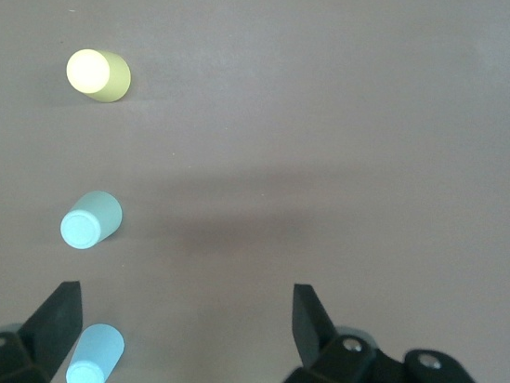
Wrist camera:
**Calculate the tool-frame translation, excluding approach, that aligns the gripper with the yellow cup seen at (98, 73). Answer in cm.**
Move the gripper 13.8 centimetres to the left and 13.7 centimetres up.

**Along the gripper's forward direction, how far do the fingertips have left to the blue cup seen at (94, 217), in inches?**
That'd be 12.9 inches.

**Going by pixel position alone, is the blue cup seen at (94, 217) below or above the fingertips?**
In the 2D image, the blue cup seen at (94, 217) is above the fingertips.

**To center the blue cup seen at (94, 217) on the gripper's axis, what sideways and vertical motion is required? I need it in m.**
The alignment correction needed for the blue cup seen at (94, 217) in the tool frame is 0.153 metres to the left and 0.057 metres down.

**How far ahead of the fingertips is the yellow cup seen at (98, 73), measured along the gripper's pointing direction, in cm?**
Estimated 32.1 centimetres.

